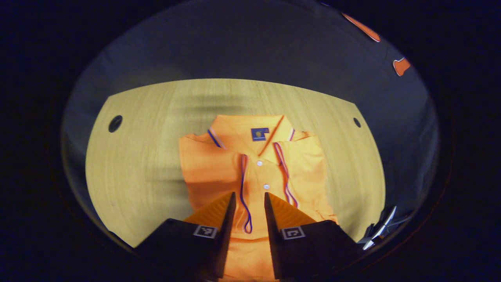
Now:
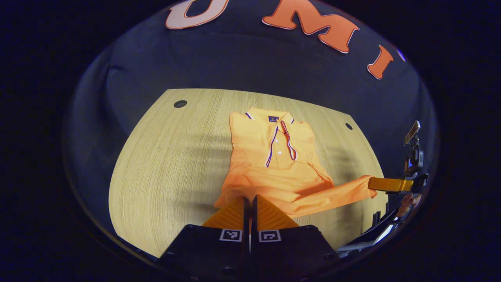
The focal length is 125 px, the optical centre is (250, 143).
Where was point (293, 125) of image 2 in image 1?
[294, 143]
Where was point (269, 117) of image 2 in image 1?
[252, 132]
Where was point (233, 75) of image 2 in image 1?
[185, 57]
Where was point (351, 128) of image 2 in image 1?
[359, 125]
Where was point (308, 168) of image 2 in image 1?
hidden
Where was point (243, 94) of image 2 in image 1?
[207, 86]
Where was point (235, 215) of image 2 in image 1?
on the gripper
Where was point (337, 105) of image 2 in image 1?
[346, 94]
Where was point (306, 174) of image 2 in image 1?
hidden
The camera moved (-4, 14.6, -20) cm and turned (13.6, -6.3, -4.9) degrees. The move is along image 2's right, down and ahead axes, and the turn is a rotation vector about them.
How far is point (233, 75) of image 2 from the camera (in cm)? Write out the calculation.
In image 1: (185, 57)
Lens distortion: too large to triangulate
Depth ≈ 46.8 cm
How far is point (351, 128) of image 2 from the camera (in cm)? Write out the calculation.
In image 1: (359, 125)
Lens distortion: too large to triangulate
Depth ≈ 54.7 cm
